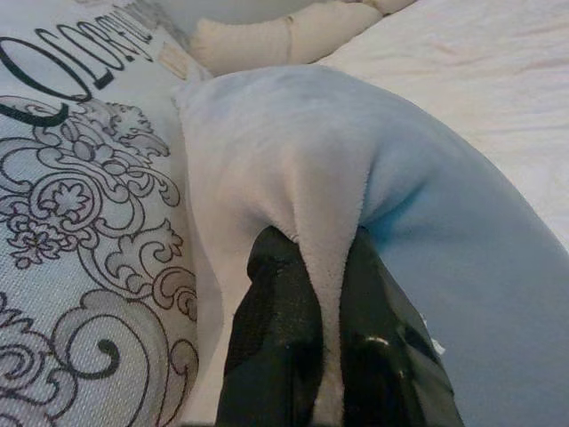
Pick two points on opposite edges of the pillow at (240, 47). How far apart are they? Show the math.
Physical span ~ 24.3 cm
Edge pixels: (191, 47), (289, 47)
Apparent span = 289 - 191 = 98 px
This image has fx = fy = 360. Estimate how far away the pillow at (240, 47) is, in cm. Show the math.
Distance from the camera = focal length * physical span / apparent span = 360 * 24.3 / 98 = 89.3 cm
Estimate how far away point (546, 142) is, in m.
0.42
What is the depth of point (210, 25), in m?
0.90
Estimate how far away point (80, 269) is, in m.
0.16
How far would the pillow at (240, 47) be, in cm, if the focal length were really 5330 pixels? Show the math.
Distance from the camera = focal length * physical span / apparent span = 5330 * 24.3 / 98 = 1321.6 cm
